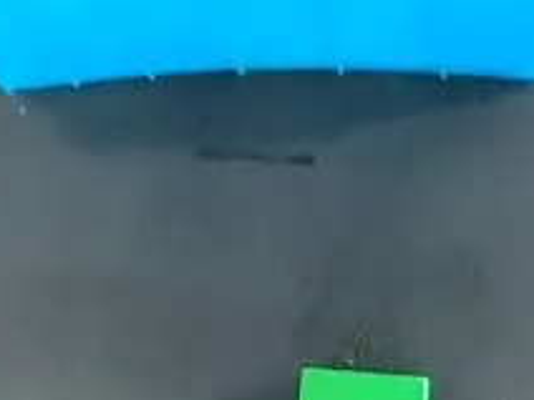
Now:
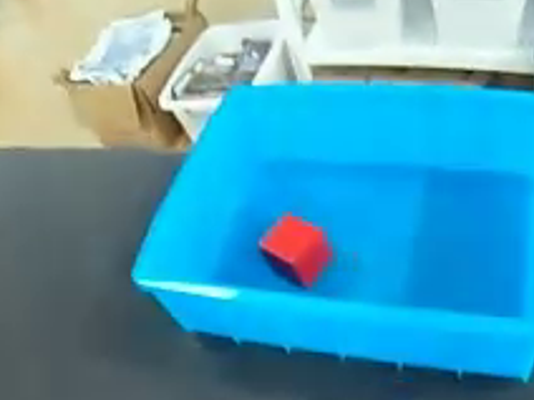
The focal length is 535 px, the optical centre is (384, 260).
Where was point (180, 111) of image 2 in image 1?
out of view
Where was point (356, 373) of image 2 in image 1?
[266, 92]
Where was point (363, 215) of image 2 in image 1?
out of view
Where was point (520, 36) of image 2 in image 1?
out of view
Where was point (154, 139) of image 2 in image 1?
out of view
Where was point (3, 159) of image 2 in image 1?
out of view
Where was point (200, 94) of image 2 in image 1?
out of view
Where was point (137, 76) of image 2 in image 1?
out of view
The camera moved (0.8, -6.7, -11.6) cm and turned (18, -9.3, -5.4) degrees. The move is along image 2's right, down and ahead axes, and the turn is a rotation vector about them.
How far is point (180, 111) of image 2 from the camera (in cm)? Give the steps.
Match in image 1: out of view, so can't triangulate
Depth by eye ≈ 140.8 cm
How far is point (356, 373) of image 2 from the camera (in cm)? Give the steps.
Match in image 1: (266, 92)
Lens distortion: too large to triangulate
Depth by eye ≈ 30.1 cm
